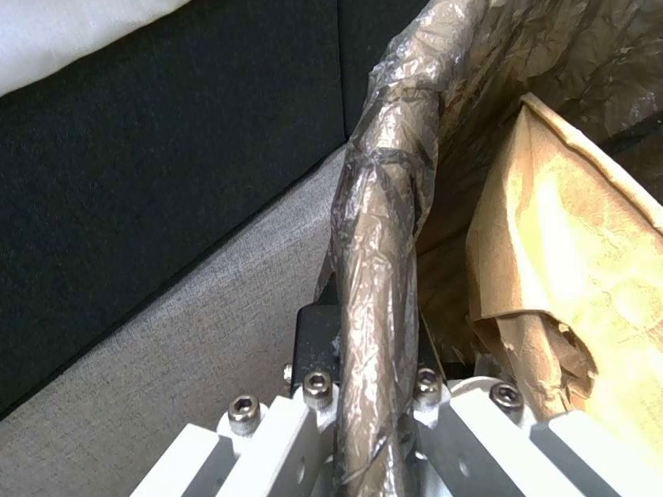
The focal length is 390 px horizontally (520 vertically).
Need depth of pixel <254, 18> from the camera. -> 27.0 cm
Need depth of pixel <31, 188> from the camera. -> 21.2 cm
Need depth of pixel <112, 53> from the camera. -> 21.5 cm
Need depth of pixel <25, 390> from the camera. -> 25.3 cm
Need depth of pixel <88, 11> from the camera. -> 19.2 cm
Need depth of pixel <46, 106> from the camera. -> 20.2 cm
